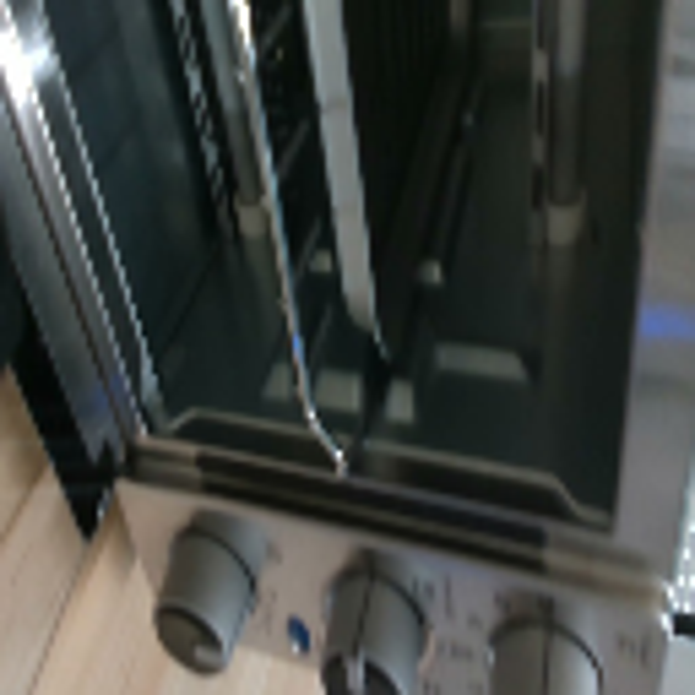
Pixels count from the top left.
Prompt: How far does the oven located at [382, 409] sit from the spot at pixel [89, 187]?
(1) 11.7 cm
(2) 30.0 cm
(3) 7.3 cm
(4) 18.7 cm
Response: 1

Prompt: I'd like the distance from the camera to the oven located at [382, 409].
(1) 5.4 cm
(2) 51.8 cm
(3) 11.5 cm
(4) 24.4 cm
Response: 4

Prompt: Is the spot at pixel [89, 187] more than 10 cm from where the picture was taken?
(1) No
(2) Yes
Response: 2

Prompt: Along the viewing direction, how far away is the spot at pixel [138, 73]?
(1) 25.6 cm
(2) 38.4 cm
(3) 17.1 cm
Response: 1

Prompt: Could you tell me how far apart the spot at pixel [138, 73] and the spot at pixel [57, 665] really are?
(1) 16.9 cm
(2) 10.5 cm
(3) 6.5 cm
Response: 1

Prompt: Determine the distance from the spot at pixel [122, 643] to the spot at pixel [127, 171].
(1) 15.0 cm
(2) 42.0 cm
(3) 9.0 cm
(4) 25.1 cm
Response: 1

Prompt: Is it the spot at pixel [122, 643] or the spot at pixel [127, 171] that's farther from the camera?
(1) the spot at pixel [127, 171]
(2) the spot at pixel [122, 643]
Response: 2

